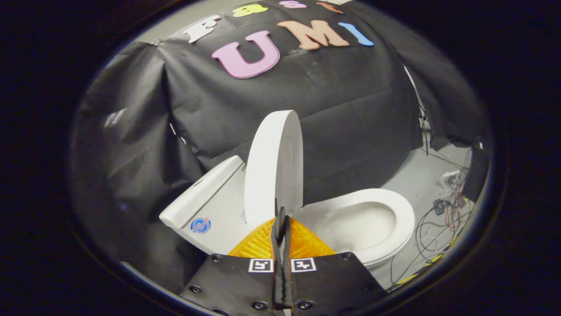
1. Is the point at (372, 166) nearer to the camera than the seat at (397, 215), or the other way round? Tell me briefly.
The seat at (397, 215).
2. Seen from the camera, which is farther off, the point at (201, 256) or the tank at (206, 198)? Tell me briefly.
I'd go with the point at (201, 256).
3. Please verify whether the lens is less than 40 cm from the point at (224, 88). Write 1 for yes and 0 for no.
0
4. From the camera's point of view, which is nearer: the point at (299, 86) or the point at (198, 217)? Tell me briefly.
Looks like the point at (198, 217).
5. How far is the point at (374, 201) from where the picture was taken? Tell me briefly.
I'd estimate 36.0 cm.
6. Compute the norm of the vector from the tank at (206, 198) to the seat at (397, 215). Tell me briefly.
Somewhere around 46.9 cm.
7. Compute the depth of the point at (333, 221) in camera coordinates. Tell me briefly.
About 42.0 cm.
